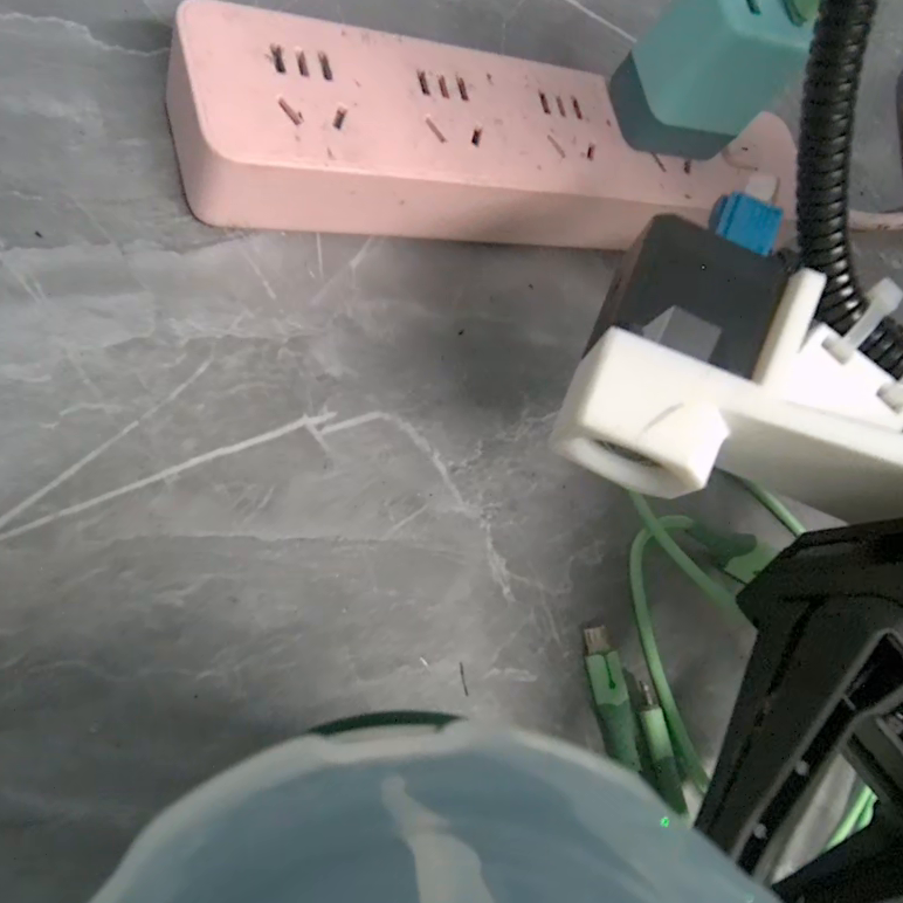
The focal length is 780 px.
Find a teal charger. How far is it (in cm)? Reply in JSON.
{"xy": [710, 67], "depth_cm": 22.5}
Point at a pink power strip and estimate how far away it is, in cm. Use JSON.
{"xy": [344, 130], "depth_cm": 20.2}
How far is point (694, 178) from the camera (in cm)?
26.3
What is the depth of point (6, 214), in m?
0.18
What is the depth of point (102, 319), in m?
0.19
